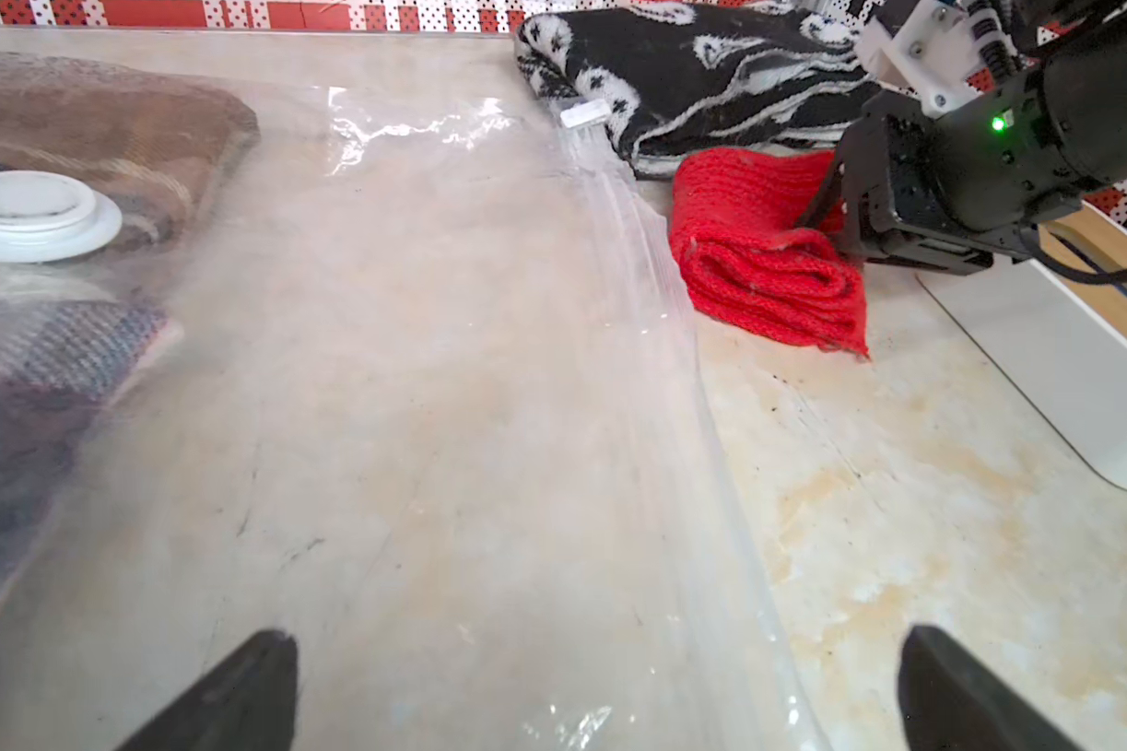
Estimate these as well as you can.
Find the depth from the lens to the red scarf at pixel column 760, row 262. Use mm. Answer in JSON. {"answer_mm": 339}
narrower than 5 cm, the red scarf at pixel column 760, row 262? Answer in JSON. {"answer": false}
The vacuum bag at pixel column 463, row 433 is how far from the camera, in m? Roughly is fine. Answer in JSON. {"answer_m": 0.27}
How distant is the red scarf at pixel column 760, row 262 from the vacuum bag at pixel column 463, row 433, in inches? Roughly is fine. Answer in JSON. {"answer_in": 7}
